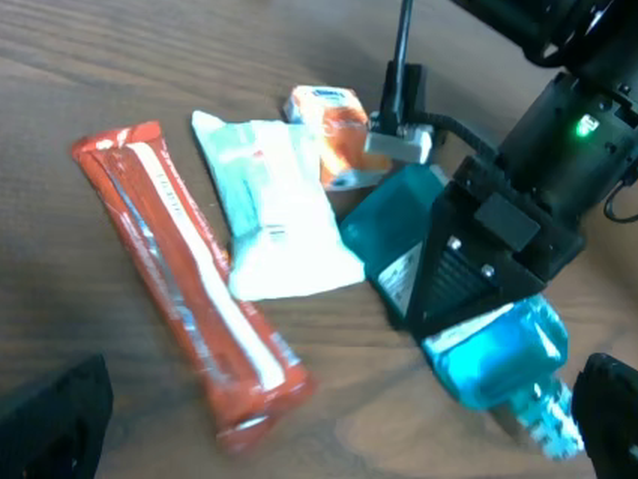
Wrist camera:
Projected onto the approach axis, the distance from the fingertips to the packet at (257, 383) comes to 9.7 cm.
The horizontal and vertical correction to target the packet at (257, 383) is 3.7 cm left and 10.0 cm down.
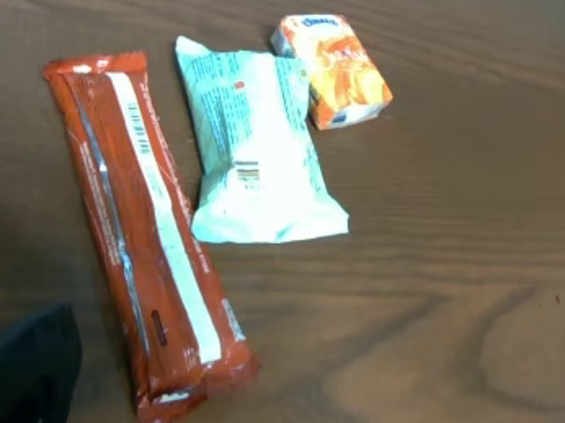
Projected onto the approach axis, the distance from the fingertips to the packet at (191, 358) comes to 8.0 cm.
The horizontal and vertical correction to target the packet at (191, 358) is 5.3 cm left and 9.5 cm down.
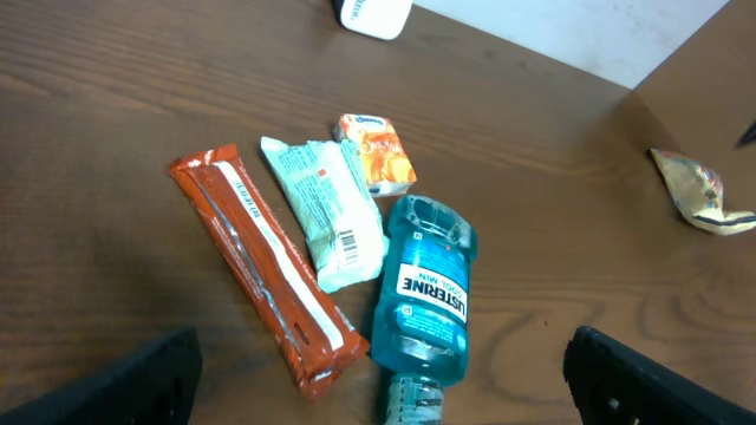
Projected onto the approach axis, the distance from the fingertips to the packet at (321, 342) comes to 10.1 cm.
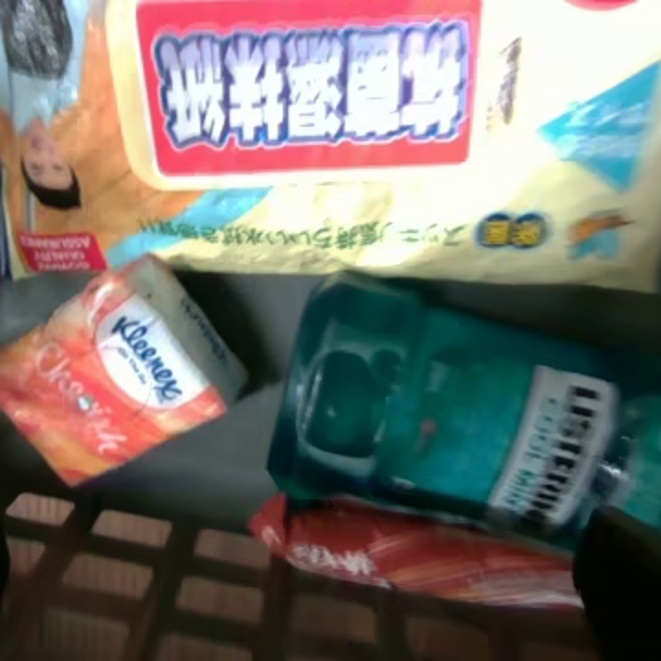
Projected onto the approach axis, the distance from the fingertips to the packet at (122, 375) comes to 8.6 cm.
